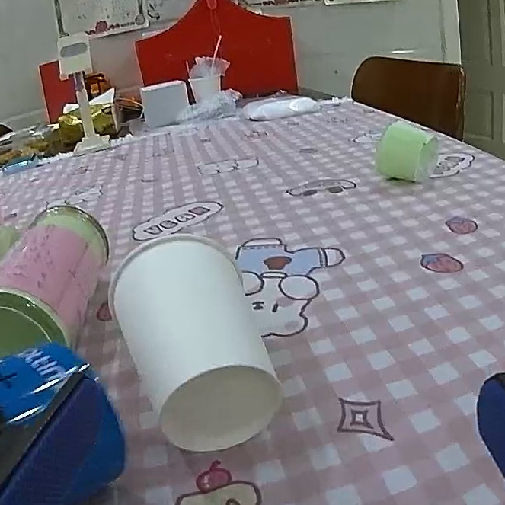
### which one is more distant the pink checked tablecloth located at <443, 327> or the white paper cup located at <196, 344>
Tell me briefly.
The pink checked tablecloth, it's more distant.

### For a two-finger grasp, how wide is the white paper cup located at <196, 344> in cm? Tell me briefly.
Approximately 5.5 centimetres.

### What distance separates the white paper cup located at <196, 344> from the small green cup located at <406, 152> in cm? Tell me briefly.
My estimate is 33.2 centimetres.

